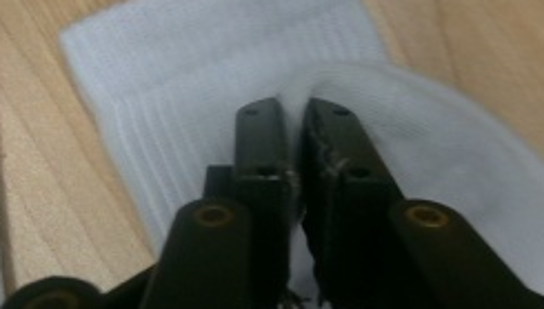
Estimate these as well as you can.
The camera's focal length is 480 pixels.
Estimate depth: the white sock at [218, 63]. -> 11.0 cm
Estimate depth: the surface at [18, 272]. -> 11.1 cm
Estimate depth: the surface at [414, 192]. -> 10.2 cm
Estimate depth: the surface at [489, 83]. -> 12.6 cm
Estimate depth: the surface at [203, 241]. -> 6.8 cm
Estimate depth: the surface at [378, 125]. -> 10.1 cm
